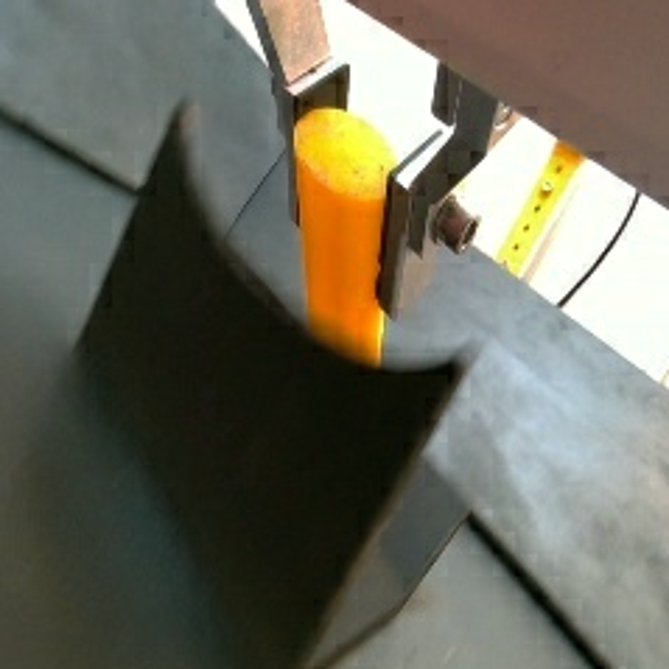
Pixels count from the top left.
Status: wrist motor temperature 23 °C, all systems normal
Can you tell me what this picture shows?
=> A gripper's metal fingers are around an orange-yellow cylinder, beside a dark block with a curved hollow on a grey surface.
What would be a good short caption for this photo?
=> Gripper at a bright cylinder
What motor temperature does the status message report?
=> 23 °C
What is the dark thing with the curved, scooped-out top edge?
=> A dark block with a concave side
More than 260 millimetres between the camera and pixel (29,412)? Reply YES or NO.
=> NO.
